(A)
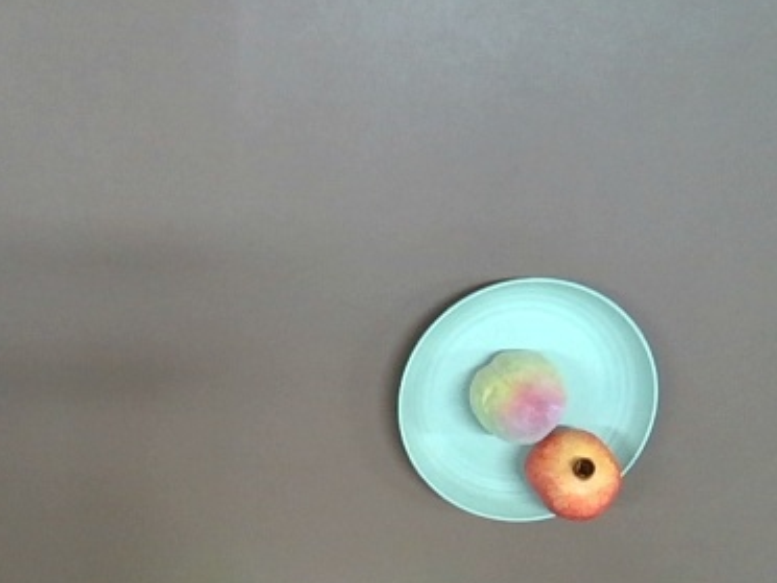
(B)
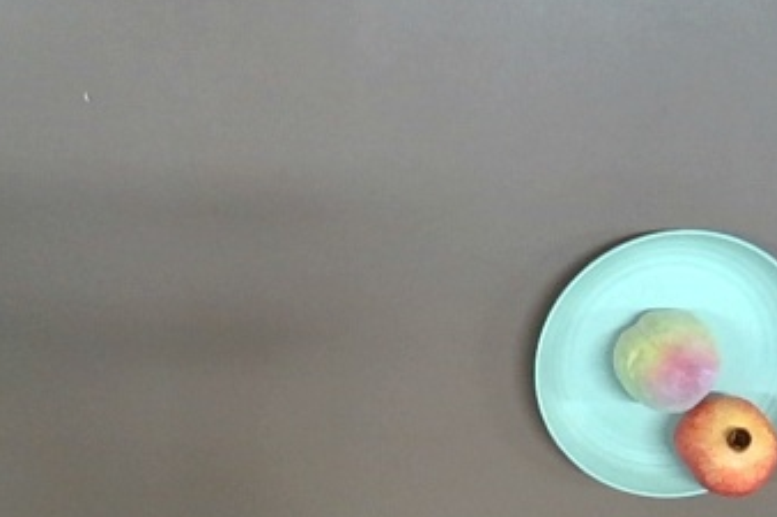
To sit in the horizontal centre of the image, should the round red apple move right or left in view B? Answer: Left.
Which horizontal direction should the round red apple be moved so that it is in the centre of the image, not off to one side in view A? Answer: Left.
